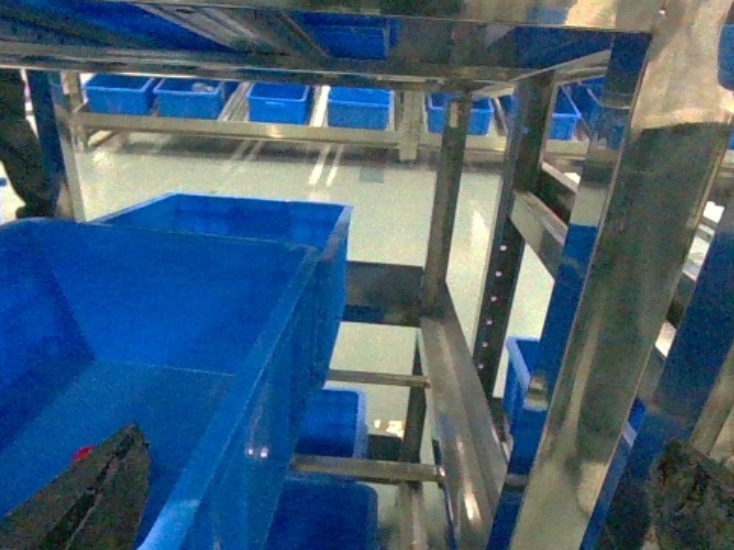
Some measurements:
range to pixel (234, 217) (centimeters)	106
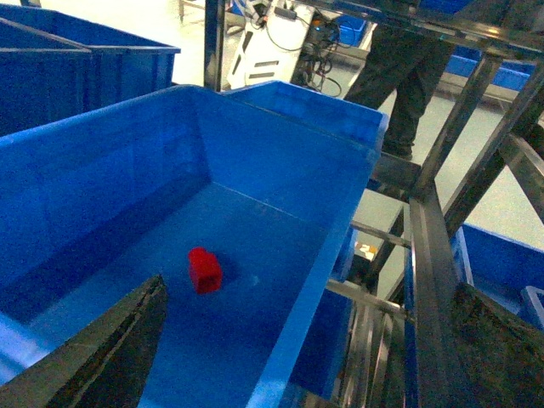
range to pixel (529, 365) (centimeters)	7
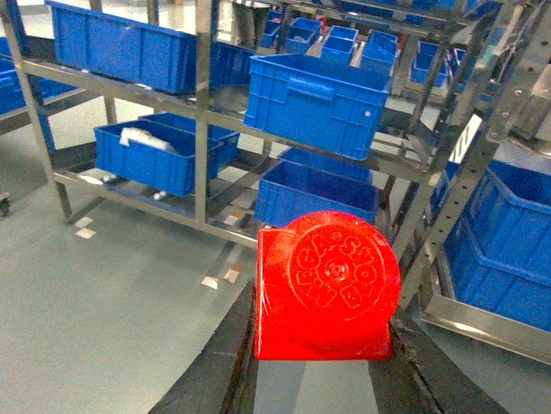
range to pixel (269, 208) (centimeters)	126
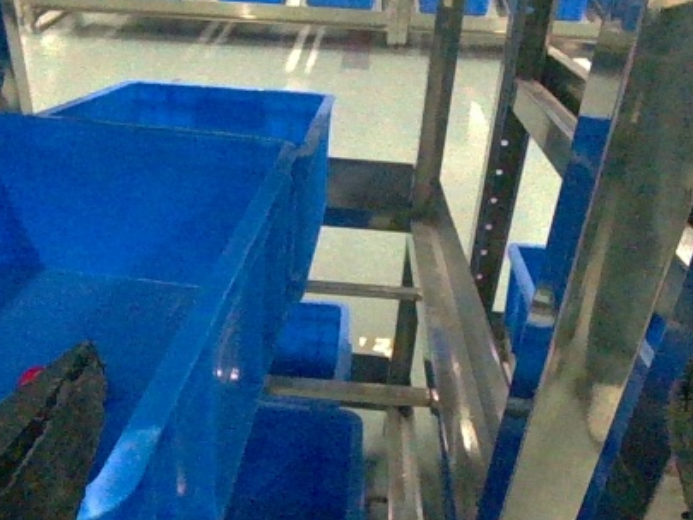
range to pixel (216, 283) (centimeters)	38
